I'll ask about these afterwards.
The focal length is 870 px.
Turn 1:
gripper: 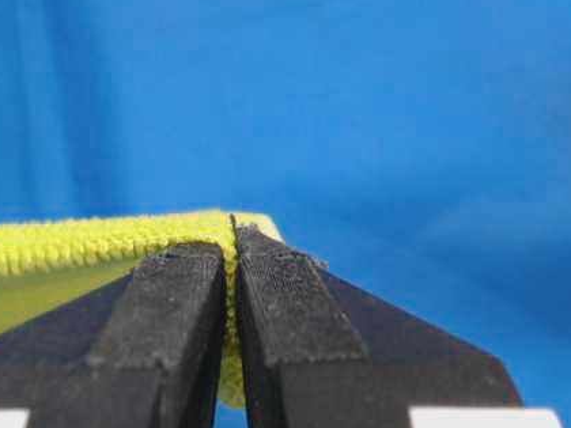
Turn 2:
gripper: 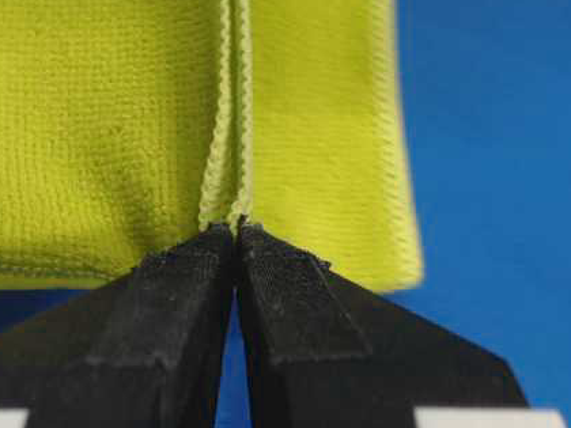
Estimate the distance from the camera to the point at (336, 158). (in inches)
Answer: about 8.5 in
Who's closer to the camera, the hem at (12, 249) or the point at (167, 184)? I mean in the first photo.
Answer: the hem at (12, 249)
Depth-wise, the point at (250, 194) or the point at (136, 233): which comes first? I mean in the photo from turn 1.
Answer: the point at (136, 233)
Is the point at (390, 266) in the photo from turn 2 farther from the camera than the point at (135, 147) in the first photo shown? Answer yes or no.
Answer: no
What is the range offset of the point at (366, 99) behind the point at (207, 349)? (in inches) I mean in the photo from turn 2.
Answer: about 3.7 in
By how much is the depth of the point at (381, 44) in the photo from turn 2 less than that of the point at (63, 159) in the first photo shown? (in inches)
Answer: 4.3 in
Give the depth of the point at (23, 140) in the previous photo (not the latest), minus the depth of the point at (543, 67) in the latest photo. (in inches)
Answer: 3.6 in
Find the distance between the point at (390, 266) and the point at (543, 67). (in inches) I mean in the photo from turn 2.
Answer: about 3.1 in
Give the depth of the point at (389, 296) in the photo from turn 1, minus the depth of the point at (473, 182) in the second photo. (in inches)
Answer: 4.0 in
